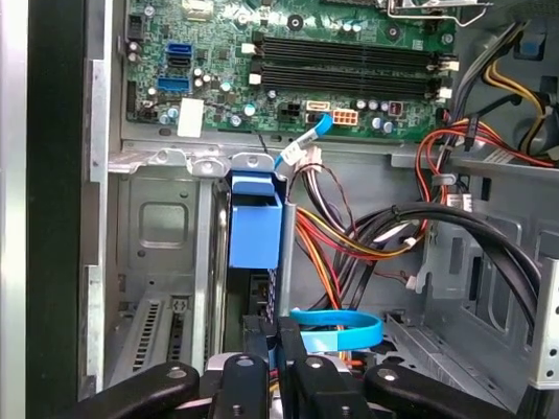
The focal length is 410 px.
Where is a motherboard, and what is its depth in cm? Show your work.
Location: (258, 19)
Endpoints: (128, 13), (453, 30)
Span in pixels = sqrt((453 - 128)^2 + (30 - 13)^2) = 325 px
Actual span ≈ 24.1 cm
Distance from the camera = focal length * actual span / span in pixels = 410 * 24.1 / 325 = 30.4 cm
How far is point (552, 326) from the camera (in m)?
0.182
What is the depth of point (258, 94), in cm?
30.1
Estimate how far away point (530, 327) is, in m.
0.210
